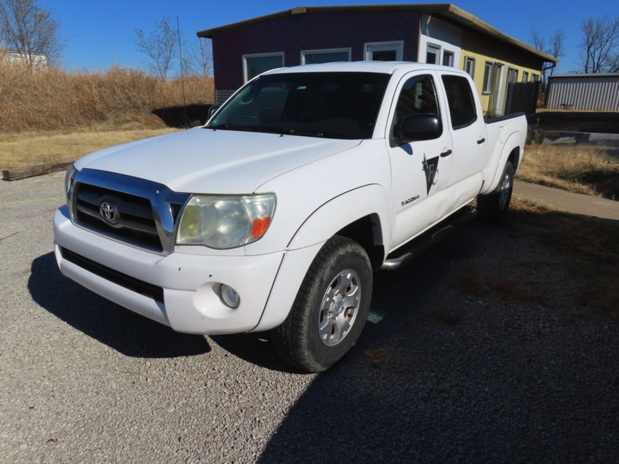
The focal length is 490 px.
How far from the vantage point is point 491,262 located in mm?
4938

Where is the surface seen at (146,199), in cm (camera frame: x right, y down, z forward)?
(-86, -17, 255)

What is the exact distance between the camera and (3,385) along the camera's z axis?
2.84m

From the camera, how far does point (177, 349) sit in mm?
3273

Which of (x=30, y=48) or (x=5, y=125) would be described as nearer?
(x=5, y=125)

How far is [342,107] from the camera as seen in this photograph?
12.0ft

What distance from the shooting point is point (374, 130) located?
3.32 m

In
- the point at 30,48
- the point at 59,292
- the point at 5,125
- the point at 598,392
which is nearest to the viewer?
the point at 598,392

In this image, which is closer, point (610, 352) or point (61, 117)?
point (610, 352)

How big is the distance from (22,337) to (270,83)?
9.26ft

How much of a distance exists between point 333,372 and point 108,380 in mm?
1360

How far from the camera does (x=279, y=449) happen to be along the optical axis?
94.7 inches

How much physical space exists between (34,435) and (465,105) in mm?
4346

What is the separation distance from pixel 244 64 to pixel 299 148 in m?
14.9

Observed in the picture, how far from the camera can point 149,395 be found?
2785 mm

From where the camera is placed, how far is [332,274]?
2.74 m

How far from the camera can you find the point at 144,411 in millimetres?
2652

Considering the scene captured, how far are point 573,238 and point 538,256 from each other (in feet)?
2.69

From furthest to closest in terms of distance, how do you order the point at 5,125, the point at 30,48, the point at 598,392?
the point at 30,48 → the point at 5,125 → the point at 598,392

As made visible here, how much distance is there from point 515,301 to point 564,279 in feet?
2.65

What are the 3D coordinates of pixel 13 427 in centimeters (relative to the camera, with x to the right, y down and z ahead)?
(-153, 101, 250)

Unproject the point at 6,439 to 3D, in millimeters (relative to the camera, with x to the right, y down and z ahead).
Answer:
(-1511, 1035, 2420)

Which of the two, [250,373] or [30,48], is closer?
[250,373]
